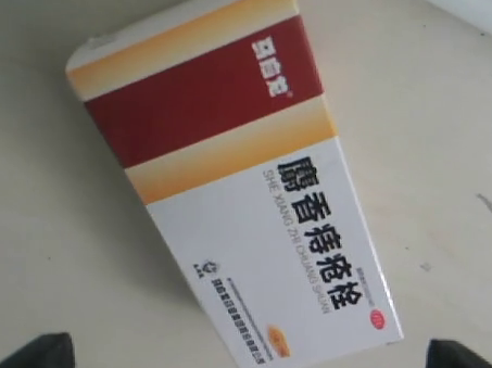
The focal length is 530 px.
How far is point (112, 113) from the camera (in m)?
0.136
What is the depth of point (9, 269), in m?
0.202
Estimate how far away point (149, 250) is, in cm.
19.7
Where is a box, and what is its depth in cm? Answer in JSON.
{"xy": [202, 94], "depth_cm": 13.3}
